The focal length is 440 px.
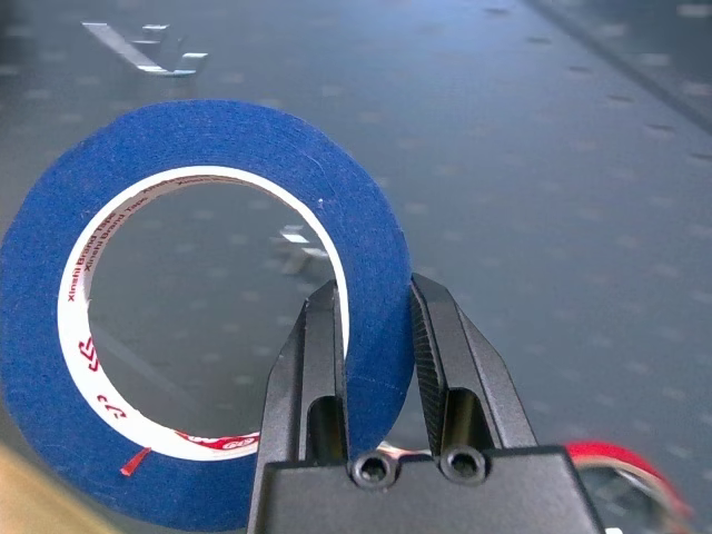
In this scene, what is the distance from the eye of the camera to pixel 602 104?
232 mm

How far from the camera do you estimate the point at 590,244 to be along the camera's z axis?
24.1 centimetres

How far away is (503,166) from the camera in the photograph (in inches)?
9.59

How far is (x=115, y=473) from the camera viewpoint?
0.112 metres

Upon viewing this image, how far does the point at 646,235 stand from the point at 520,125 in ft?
0.303

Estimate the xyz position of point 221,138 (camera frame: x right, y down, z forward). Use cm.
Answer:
(-3.3, -3.3, 11.3)

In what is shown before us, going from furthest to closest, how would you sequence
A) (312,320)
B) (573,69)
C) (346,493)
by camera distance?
1. (573,69)
2. (312,320)
3. (346,493)

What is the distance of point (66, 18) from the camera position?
0.818 ft

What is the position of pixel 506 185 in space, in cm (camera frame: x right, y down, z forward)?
(8.8, -4.6, 24.5)

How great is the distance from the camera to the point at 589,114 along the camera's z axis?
9.17 inches

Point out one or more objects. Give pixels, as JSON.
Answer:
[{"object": "wide blue tape roll", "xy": [213, 300]}]

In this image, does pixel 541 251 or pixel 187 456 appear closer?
pixel 187 456

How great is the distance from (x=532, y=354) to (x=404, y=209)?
0.114m

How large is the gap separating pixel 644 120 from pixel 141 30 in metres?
0.283

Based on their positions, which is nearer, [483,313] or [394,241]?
[394,241]

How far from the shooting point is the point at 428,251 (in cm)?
25.5

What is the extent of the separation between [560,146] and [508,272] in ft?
0.243

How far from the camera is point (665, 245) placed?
0.776 feet
